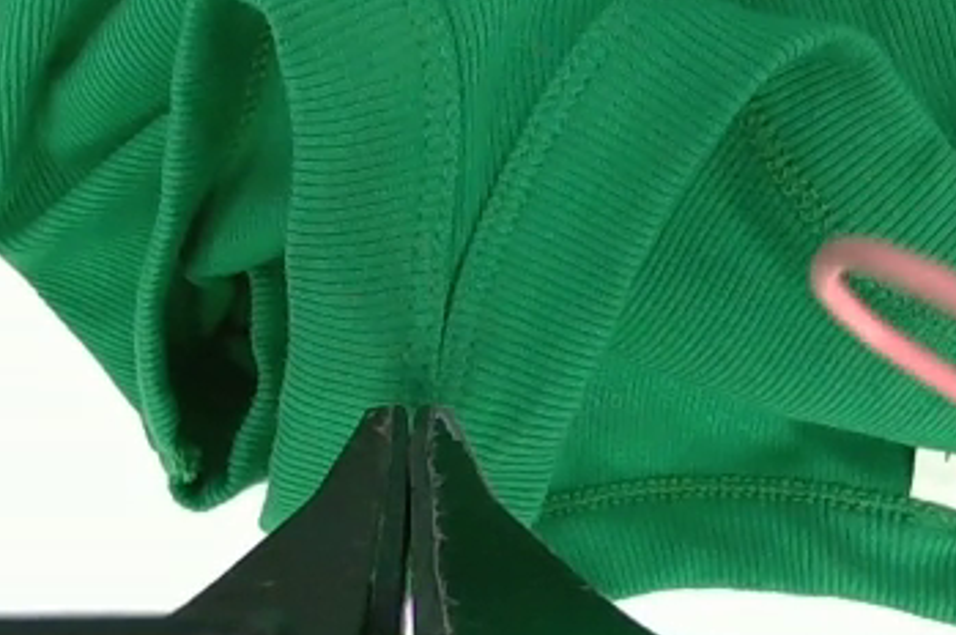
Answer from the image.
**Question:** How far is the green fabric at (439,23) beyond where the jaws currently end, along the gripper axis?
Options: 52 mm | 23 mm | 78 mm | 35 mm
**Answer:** 35 mm

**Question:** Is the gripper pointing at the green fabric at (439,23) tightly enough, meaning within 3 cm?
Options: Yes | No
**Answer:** No

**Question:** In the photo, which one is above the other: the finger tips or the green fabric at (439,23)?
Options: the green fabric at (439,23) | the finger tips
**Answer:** the green fabric at (439,23)

